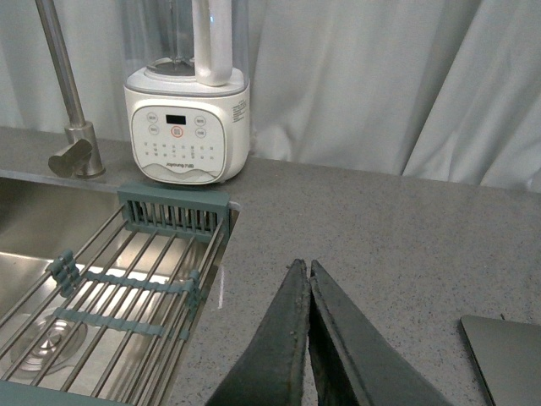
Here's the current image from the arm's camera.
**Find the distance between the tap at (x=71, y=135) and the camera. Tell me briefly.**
About 55.8 cm.

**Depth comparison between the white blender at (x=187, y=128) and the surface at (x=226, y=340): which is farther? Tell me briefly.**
The white blender at (x=187, y=128), by depth.

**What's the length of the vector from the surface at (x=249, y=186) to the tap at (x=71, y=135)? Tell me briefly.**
Looks like 31.1 cm.

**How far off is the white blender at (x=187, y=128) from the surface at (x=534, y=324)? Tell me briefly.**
52.3 cm or so.

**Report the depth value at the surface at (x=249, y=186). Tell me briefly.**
Depth: 61.5 cm.

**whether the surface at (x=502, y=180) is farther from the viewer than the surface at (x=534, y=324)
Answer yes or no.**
Yes

